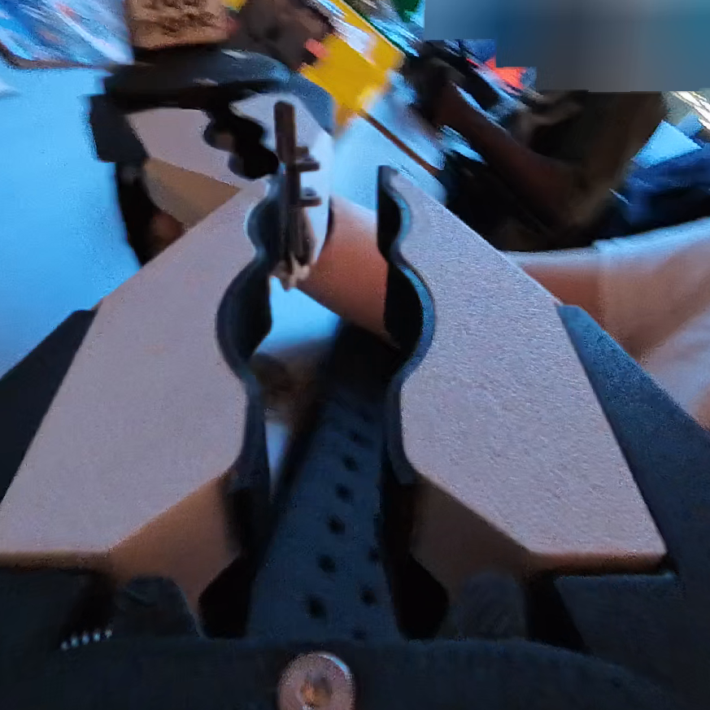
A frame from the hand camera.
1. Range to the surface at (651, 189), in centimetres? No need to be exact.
Close to 139 cm.
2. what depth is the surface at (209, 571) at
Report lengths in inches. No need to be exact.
Somewhere near 3 in.
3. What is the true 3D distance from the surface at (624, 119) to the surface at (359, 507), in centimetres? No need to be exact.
Looks like 100 cm.
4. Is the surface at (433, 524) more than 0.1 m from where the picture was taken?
Nope.
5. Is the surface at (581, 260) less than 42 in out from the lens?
Yep.
